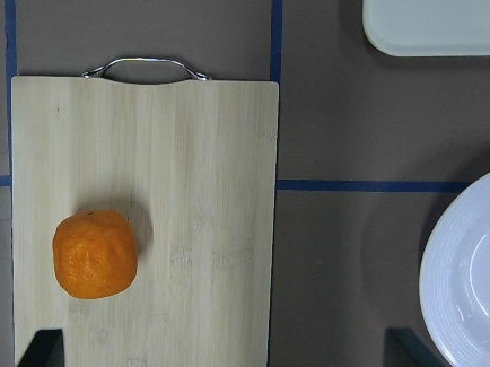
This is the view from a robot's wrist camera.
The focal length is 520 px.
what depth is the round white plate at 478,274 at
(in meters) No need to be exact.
0.47 m
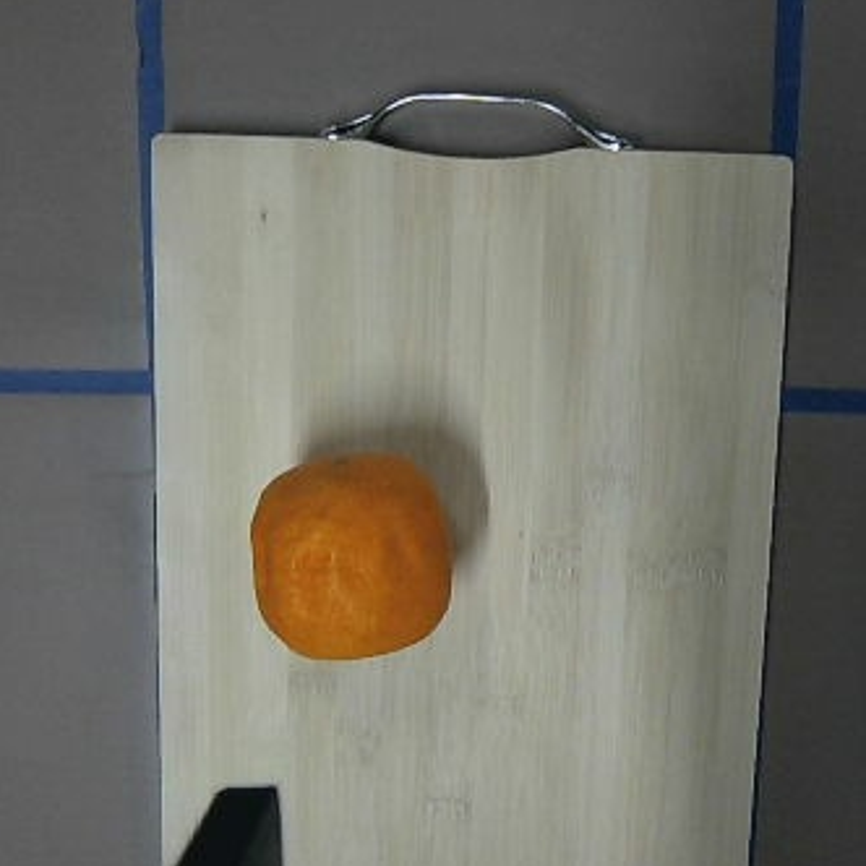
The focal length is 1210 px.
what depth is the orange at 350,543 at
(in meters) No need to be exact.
0.41 m
